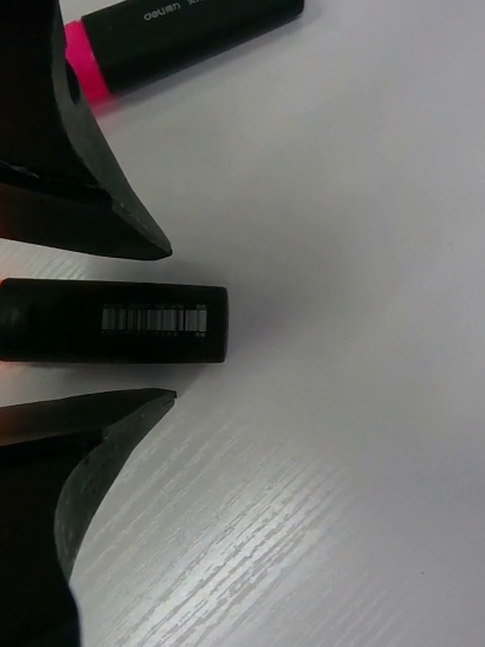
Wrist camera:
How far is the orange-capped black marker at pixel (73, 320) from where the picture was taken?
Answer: 0.134 m
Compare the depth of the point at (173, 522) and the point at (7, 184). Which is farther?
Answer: The point at (173, 522)
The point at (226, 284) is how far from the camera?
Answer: 0.152 m
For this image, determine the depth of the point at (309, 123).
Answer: 0.159 m
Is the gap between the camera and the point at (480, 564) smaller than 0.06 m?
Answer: No
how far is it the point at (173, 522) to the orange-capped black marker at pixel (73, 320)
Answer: 0.069 m
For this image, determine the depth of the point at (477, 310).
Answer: 0.144 m
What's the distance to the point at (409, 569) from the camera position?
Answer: 0.134 m
